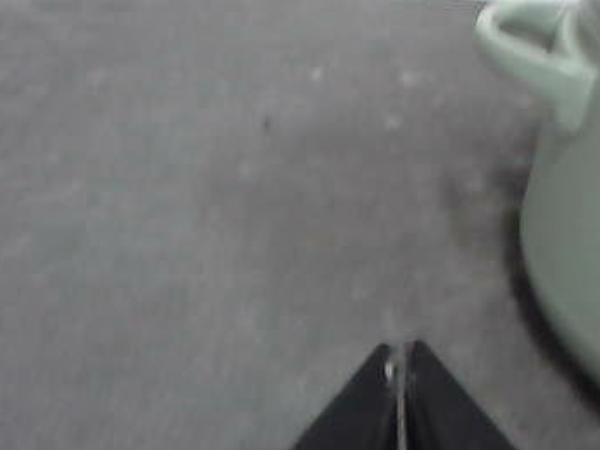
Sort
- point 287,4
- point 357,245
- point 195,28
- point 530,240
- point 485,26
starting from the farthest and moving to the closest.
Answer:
point 287,4 > point 195,28 > point 357,245 > point 530,240 > point 485,26

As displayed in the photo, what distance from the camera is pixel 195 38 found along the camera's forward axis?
0.593 metres

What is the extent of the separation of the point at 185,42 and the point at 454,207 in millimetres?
274

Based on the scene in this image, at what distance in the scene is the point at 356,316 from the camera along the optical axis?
33.3cm

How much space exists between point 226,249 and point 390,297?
8.1cm

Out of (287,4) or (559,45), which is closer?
(559,45)

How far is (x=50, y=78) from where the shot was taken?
20.42 inches

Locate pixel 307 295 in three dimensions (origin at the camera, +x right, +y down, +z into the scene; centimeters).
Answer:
(0.4, 3.1, 34.4)

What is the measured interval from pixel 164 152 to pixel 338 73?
16.1cm

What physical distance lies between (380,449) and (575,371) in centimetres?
23.3

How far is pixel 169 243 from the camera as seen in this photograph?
1.223ft

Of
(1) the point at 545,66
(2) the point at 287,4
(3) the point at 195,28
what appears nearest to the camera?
(1) the point at 545,66

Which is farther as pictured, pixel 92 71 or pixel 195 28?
pixel 195 28

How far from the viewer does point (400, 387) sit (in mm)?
112

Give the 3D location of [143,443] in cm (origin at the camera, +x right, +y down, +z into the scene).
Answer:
(-5.1, 7.3, 27.9)

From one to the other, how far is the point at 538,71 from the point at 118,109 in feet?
0.979

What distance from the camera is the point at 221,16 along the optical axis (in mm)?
638

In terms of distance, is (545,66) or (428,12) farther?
(428,12)

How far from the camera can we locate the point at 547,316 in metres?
0.301

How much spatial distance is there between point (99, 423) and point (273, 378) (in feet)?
0.200

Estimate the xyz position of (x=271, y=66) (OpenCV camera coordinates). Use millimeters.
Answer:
(-20, -112, 557)

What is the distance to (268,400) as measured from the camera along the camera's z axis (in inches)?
11.58

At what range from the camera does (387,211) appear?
0.400 m
